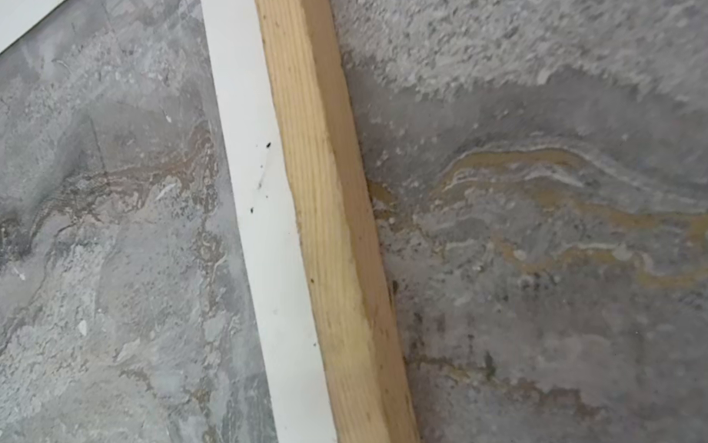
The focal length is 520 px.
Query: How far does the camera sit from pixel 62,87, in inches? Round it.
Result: 8
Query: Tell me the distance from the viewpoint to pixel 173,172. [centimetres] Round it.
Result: 18
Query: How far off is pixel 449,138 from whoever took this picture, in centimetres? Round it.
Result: 14
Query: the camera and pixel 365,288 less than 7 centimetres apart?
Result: No.
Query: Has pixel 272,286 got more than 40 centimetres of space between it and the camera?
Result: No.
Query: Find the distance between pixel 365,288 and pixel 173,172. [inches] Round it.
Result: 3
